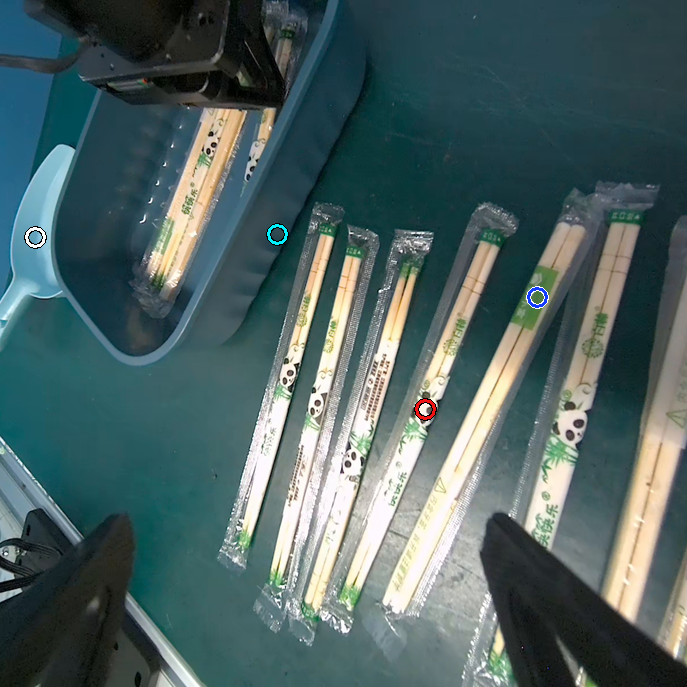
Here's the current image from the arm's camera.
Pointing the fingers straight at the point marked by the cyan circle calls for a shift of one centimetre left and three centimetres up.
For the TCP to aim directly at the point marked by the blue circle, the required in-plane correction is eleven centimetres right and two centimetres up.
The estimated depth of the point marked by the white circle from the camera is forty centimetres.
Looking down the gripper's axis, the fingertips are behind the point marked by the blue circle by eleven centimetres.
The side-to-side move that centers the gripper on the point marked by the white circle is twenty-eight centimetres left.
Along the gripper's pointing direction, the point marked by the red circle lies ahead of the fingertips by ten centimetres.
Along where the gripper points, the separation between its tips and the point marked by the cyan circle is eighteen centimetres.
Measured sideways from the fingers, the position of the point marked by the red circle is seven centimetres right.
